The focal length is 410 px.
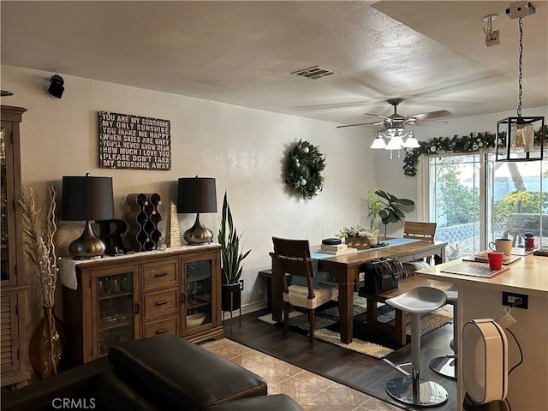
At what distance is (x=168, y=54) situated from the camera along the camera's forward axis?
2920 mm

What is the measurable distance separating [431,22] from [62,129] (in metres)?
2.89

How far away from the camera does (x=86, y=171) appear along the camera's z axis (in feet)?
11.7

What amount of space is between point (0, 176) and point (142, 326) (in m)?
1.58

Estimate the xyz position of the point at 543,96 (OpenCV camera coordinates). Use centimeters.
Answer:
(293, -119, 447)

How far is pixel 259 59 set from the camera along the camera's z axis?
3.05m

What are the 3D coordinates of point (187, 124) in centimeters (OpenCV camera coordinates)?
(-89, -84, 425)

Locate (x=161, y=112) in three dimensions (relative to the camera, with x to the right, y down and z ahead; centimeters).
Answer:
(-110, -91, 403)

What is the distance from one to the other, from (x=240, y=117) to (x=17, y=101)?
2.23 m

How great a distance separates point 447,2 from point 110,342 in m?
3.30

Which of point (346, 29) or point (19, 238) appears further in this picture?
point (19, 238)

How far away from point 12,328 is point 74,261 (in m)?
0.60

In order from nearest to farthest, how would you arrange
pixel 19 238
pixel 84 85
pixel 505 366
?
1. pixel 505 366
2. pixel 19 238
3. pixel 84 85

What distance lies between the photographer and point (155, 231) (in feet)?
12.1

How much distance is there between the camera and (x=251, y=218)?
4891mm

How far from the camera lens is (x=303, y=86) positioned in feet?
12.7

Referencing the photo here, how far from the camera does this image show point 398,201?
620cm

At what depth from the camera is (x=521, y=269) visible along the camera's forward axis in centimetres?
243

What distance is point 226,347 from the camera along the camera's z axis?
150 inches

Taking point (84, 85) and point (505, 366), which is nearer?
point (505, 366)

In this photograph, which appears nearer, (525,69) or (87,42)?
(87,42)

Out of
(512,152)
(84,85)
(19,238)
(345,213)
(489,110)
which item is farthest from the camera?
(345,213)

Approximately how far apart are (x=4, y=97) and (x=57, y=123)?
400mm
